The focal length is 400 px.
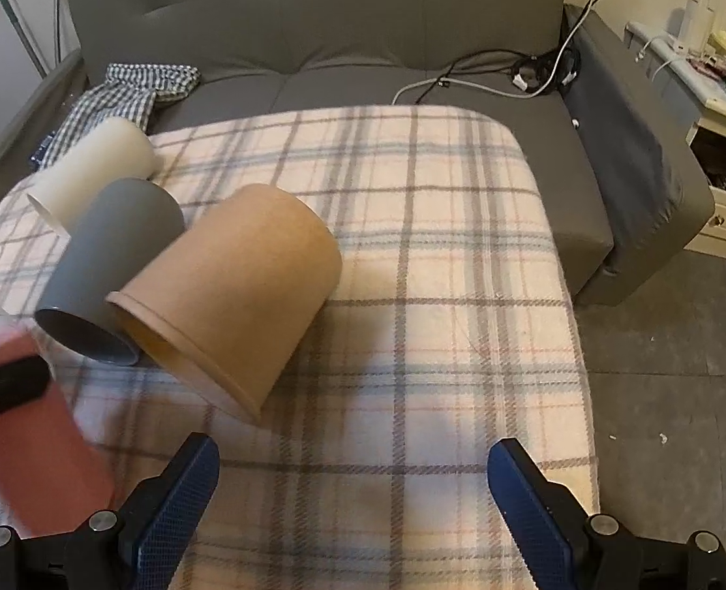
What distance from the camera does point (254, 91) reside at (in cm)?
75.6

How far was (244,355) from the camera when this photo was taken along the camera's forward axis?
148 millimetres

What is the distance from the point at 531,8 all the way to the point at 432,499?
87.9 centimetres

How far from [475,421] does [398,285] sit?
0.089m

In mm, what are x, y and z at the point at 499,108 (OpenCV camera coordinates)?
(254, -355, 668)

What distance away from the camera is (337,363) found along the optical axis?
20.9cm

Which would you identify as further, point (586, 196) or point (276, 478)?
point (586, 196)

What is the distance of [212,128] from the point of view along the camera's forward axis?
0.342 m

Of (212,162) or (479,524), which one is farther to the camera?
(212,162)

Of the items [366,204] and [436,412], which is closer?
[436,412]

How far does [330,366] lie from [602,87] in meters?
0.678

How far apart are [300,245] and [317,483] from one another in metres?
0.112

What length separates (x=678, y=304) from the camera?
2.480 feet

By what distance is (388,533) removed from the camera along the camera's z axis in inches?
6.30

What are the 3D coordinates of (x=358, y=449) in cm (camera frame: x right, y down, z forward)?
(-0.2, 7.4, 18.4)

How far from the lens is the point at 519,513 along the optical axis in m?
0.084

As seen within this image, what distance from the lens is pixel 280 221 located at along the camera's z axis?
0.566 ft

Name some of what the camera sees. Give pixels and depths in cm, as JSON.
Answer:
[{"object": "grey cup", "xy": [113, 273], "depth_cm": 18.3}, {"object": "white cup", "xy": [95, 168], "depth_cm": 24.8}, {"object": "grey sofa", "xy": [328, 18], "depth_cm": 69.8}, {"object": "brown cup", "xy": [230, 297], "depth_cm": 14.9}, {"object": "worktop", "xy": [421, 350], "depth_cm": 21.0}]
